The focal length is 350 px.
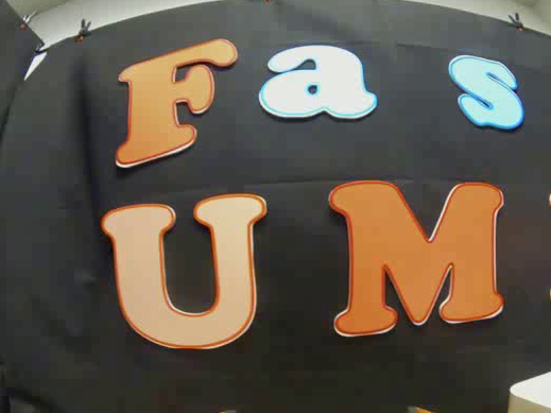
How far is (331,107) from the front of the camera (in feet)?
2.578

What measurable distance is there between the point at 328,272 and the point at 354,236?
0.104m

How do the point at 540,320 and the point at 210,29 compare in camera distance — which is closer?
the point at 540,320

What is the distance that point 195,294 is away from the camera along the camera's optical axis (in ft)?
2.351

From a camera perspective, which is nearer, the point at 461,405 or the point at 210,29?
the point at 461,405

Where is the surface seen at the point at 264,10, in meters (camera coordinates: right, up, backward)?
(-0.055, 0.691, -0.884)

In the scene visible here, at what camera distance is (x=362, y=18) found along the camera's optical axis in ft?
2.806

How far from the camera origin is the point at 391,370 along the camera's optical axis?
64.6 centimetres

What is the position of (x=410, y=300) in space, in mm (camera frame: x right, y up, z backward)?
(291, -226, -666)

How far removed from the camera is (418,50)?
81.7 cm

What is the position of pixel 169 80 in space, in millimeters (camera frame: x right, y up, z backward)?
(-293, 400, -847)

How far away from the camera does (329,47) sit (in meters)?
0.829

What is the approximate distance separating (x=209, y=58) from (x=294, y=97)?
282 mm

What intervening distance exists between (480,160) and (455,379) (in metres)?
0.618

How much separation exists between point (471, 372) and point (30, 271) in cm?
114.5

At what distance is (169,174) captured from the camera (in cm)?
78.1

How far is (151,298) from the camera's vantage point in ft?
2.364

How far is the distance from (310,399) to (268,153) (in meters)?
0.646

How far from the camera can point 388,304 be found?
2.212 feet

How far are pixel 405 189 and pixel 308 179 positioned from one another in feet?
0.715
